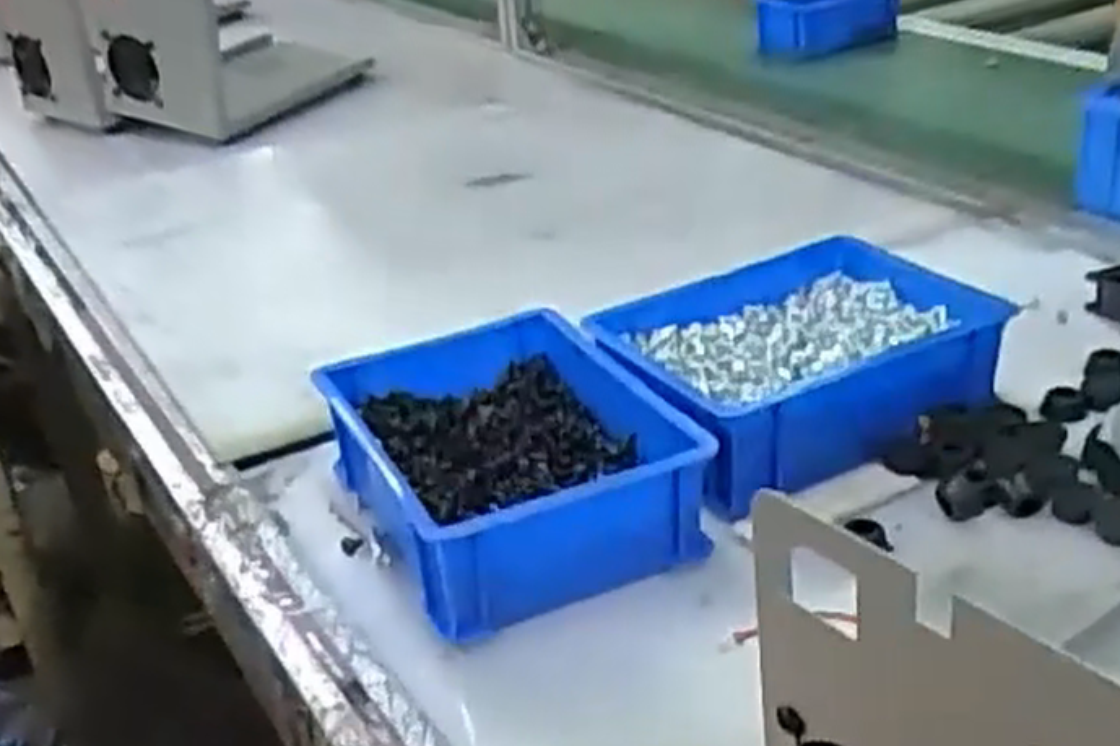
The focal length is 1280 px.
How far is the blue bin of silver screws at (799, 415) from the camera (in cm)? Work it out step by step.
Opposite edges: (585, 325), (1015, 309)
Actual size ≈ 24.3 cm
Size in pixels = √((1015 - 585)² + (325 - 309)²) = 430 px
Distance from the camera = focal length · actual size / size in pixels = 1280 · 24.3 / 430 = 72.3 cm
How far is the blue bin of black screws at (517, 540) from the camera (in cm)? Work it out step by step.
Opposite edges: (382, 548), (707, 431)
Actual size ≈ 17.8 cm
Size in pixels = √((707 - 382)² + (548 - 431)²) = 345 px
Distance from the camera = focal length · actual size / size in pixels = 1280 · 17.8 / 345 = 66.0 cm
